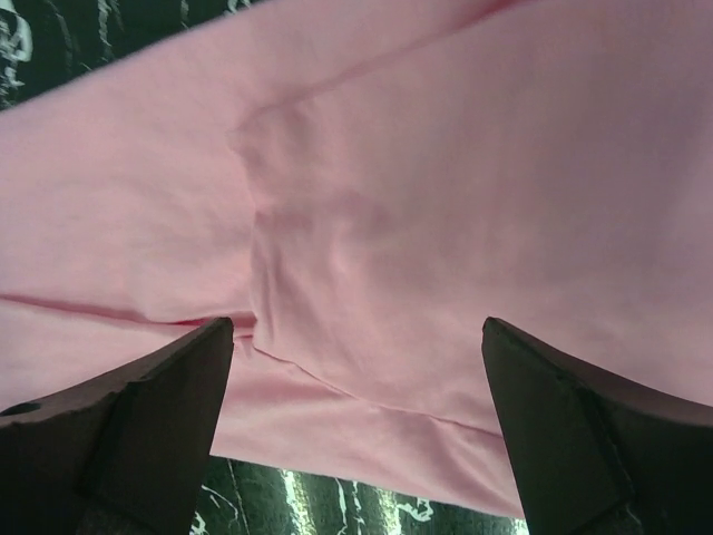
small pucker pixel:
(259,201)
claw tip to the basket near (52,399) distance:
no basket in this image
